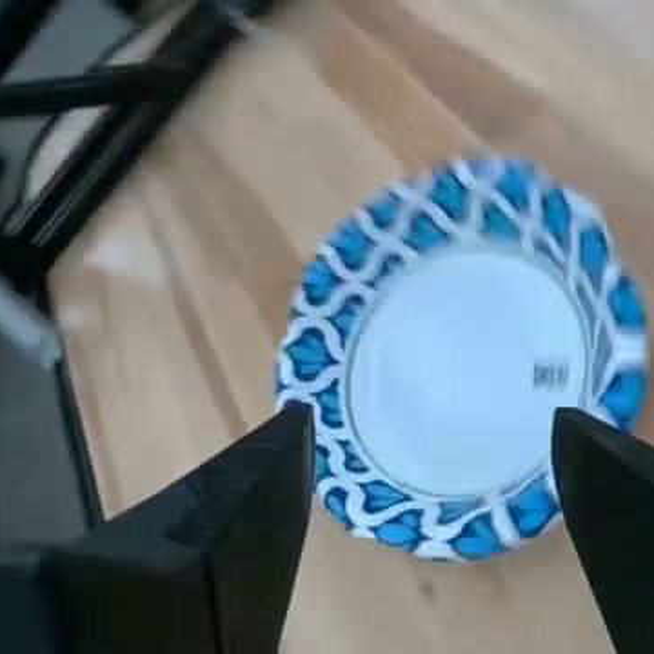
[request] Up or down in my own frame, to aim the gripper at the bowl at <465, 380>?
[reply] Down
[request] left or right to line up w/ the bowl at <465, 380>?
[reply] Right
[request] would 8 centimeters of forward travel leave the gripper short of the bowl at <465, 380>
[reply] Yes
